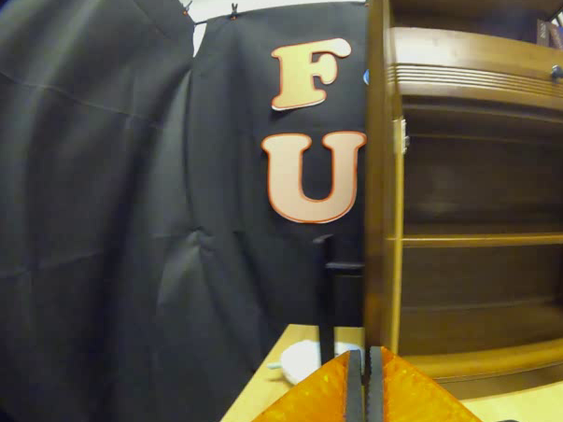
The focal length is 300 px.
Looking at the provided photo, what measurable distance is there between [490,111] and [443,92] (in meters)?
0.08

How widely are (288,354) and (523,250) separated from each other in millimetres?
657

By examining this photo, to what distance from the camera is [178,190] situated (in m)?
0.91

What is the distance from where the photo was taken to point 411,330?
58.6 cm

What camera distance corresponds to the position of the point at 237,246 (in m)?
1.01

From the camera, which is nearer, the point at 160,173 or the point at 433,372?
the point at 433,372

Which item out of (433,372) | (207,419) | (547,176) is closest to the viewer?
(433,372)

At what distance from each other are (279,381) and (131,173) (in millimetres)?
687

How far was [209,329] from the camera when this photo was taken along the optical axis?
0.91 meters

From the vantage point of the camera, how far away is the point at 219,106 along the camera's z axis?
1006 millimetres

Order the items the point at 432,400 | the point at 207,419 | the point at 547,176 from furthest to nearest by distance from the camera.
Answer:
the point at 207,419
the point at 547,176
the point at 432,400

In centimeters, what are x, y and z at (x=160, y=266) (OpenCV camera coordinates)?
(-36.4, 17.7, 81.7)

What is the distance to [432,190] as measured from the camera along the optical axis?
0.62 m

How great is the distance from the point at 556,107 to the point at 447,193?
1.191 feet

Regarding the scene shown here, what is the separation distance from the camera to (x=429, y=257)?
2.169 ft

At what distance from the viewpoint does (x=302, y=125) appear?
0.92m

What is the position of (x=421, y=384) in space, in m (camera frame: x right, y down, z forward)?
(0.051, 0.080, 0.091)

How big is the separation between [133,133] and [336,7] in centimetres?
91.3

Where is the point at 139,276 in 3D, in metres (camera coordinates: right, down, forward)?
(-0.404, 0.197, 0.748)

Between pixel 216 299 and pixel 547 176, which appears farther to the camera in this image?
pixel 216 299

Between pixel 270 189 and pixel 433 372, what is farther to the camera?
pixel 270 189

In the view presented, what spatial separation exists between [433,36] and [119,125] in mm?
756

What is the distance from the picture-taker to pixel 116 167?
27.23 inches
